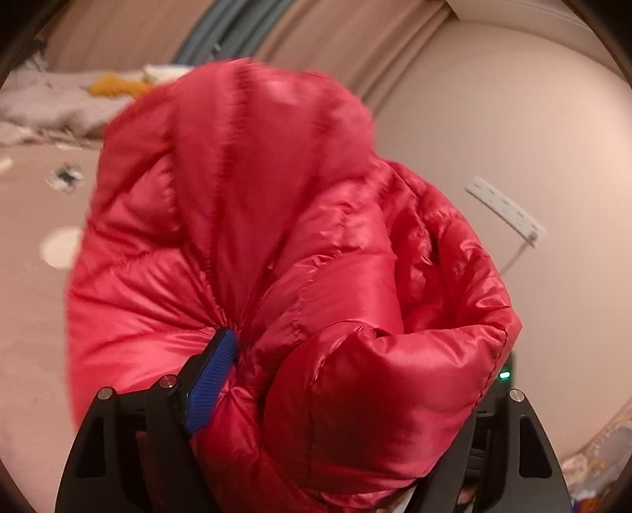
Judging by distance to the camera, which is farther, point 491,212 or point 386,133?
point 386,133

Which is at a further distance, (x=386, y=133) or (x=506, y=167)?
(x=386, y=133)

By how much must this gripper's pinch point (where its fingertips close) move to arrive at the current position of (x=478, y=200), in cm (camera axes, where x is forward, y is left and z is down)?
(69.1, -67.5, -32.5)

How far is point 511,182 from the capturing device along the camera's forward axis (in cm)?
69.9

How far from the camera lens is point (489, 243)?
783mm

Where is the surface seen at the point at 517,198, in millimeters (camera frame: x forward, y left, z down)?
(683, -788, -283)

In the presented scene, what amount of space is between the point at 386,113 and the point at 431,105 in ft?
1.02

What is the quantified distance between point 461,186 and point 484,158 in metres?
0.18

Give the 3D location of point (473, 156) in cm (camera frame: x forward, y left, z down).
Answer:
(83.2, -69.6, -50.6)

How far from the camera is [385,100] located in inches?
48.46

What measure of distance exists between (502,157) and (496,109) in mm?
280

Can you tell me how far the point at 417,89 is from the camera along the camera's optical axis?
1.06 metres

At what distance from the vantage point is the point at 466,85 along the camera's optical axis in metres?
0.81

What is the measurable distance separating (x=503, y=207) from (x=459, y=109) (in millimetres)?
569

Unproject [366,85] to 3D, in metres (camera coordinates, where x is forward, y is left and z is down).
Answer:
(1.139, -0.303, -1.116)

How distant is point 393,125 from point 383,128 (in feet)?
0.23

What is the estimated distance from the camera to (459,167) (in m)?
0.89

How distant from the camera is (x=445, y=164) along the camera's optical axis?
944 millimetres

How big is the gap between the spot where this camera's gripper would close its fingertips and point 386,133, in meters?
1.43

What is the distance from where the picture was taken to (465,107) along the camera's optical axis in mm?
837

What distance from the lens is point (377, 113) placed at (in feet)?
4.18

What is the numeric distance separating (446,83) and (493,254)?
0.98 meters
